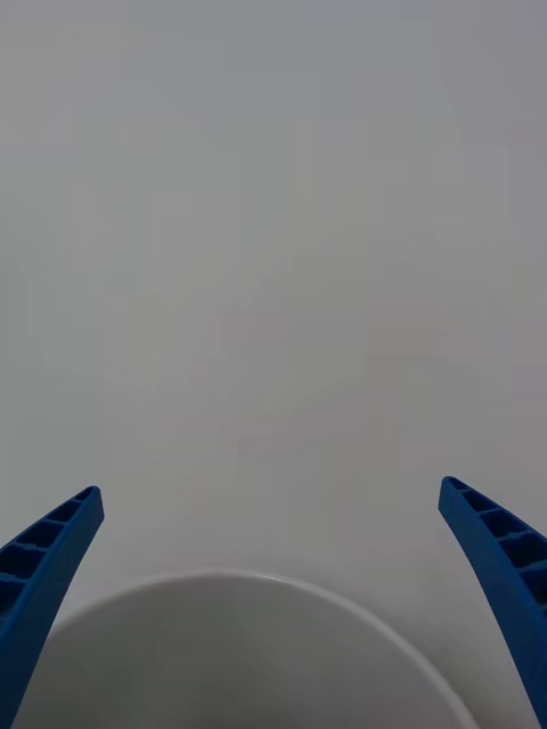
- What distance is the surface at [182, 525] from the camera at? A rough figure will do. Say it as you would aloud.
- three hundred thirty millimetres
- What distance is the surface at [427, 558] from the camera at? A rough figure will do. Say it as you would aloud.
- two hundred forty-five millimetres
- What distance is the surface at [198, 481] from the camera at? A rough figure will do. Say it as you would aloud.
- three hundred twenty-six millimetres
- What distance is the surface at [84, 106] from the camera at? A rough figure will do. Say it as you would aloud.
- three hundred seventy-nine millimetres
